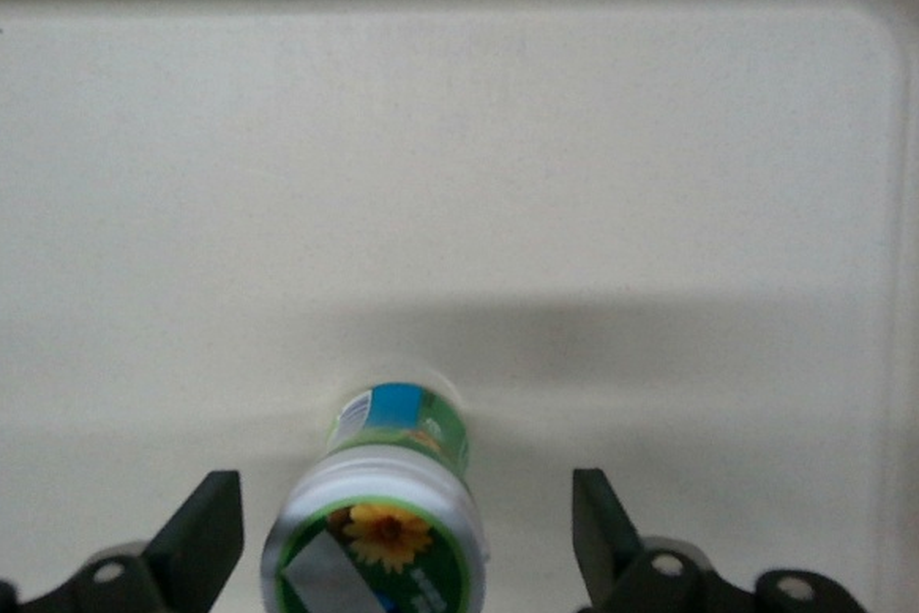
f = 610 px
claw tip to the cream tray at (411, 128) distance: 12 centimetres
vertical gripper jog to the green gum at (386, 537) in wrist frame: down: 1 centimetre
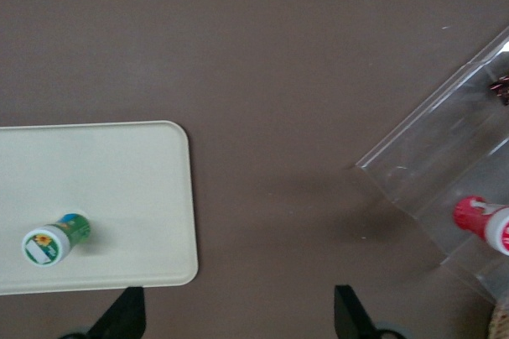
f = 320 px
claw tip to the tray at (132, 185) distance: 40 centimetres
